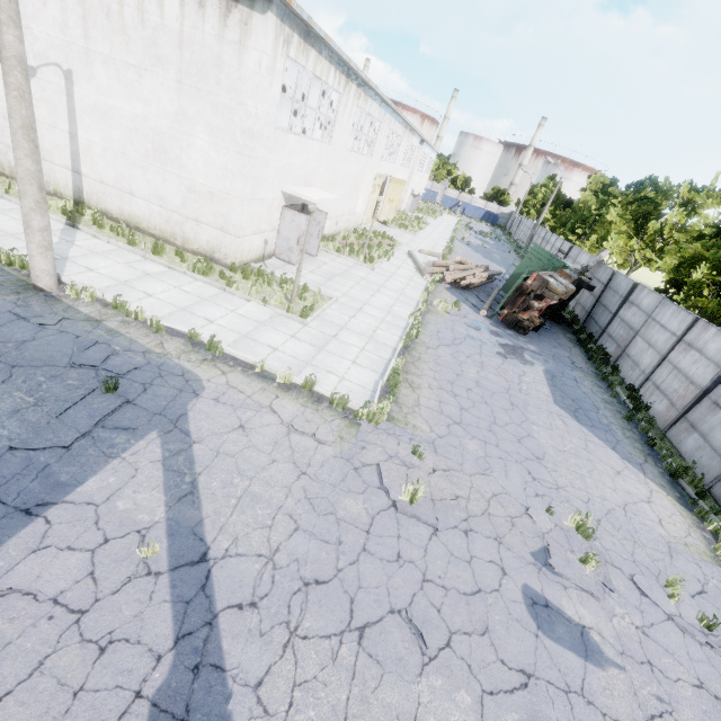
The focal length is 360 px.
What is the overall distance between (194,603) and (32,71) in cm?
1792

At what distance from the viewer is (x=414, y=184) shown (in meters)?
45.3

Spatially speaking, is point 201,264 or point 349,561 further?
point 201,264

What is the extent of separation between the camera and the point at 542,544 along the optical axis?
692 cm

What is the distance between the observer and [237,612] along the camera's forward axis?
4520 millimetres

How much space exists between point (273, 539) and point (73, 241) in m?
12.1

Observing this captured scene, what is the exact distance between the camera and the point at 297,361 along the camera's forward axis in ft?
32.0

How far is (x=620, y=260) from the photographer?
88.5ft

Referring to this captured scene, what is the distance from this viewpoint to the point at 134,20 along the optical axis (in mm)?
10945

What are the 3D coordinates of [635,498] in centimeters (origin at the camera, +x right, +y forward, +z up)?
(695, 910, -348)

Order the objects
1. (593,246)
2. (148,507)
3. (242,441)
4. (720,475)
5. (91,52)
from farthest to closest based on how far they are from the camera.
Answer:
(593,246), (91,52), (720,475), (242,441), (148,507)

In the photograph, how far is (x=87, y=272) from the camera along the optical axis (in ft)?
34.0

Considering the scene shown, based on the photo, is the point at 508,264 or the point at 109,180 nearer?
the point at 109,180

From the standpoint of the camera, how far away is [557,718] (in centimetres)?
459

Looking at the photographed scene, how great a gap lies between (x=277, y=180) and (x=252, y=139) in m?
2.46

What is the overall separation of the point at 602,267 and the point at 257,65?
22172 mm

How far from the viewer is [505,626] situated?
538 cm

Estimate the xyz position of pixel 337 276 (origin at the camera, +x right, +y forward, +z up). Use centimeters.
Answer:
(-107, 1675, 390)

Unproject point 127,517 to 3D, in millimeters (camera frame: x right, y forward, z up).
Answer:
(-3274, 5074, -2212)

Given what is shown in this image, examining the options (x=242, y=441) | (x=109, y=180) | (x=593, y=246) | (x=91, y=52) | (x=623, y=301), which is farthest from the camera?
(x=593, y=246)

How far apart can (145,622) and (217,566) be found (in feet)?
3.08

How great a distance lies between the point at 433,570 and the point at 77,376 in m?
7.40

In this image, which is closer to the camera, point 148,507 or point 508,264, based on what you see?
point 148,507
